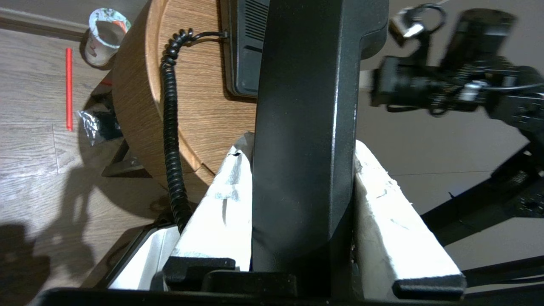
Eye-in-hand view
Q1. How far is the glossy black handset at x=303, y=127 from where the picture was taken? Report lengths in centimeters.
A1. 10.2 centimeters

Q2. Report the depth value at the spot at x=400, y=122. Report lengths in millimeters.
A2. 920 millimeters

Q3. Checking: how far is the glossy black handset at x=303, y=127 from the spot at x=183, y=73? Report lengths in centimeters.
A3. 28.1 centimeters

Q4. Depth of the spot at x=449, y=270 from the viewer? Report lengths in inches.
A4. 2.7 inches

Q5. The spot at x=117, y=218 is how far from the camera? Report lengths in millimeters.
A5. 794 millimeters

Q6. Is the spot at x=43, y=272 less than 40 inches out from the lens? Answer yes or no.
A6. yes

